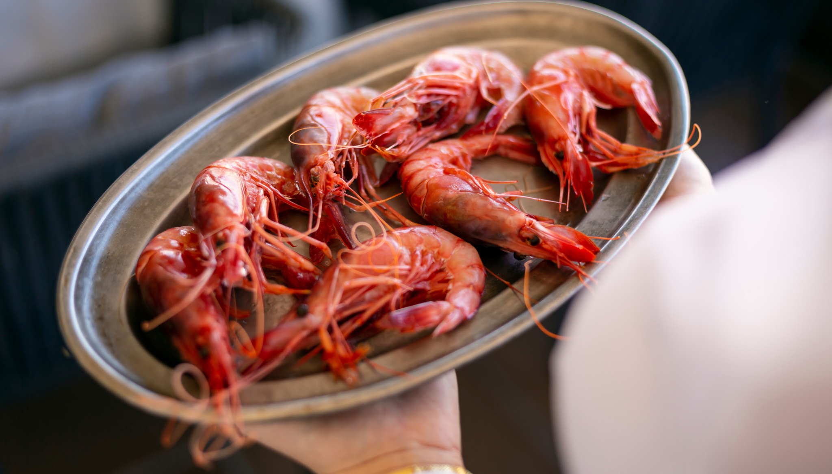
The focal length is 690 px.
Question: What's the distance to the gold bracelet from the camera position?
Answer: About 33.6 cm.

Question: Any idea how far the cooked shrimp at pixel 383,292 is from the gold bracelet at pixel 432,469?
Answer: About 8.9 cm.

